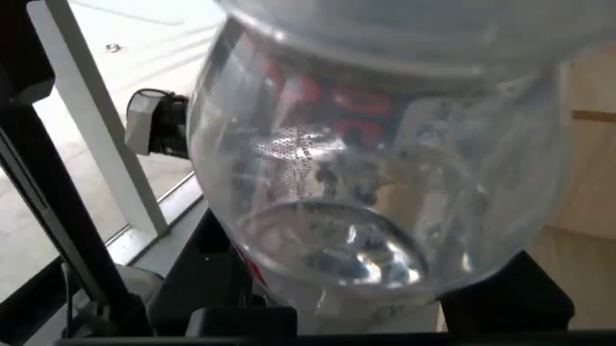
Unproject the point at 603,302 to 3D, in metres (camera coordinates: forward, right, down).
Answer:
(0.503, 0.481, 0.210)

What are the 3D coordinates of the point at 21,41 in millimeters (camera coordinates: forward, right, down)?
(190, -171, -79)

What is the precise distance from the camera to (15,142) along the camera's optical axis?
227 millimetres

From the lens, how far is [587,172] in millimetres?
567

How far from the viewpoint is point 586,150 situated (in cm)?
54.7

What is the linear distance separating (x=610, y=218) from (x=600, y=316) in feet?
0.69

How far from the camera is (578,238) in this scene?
61.3cm

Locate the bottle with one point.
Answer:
(374,192)

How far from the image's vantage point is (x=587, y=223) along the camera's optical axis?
613 mm

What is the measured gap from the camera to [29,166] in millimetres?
239

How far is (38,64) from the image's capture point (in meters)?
0.20

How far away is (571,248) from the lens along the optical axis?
0.59 metres

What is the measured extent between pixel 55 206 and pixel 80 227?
3.4 centimetres
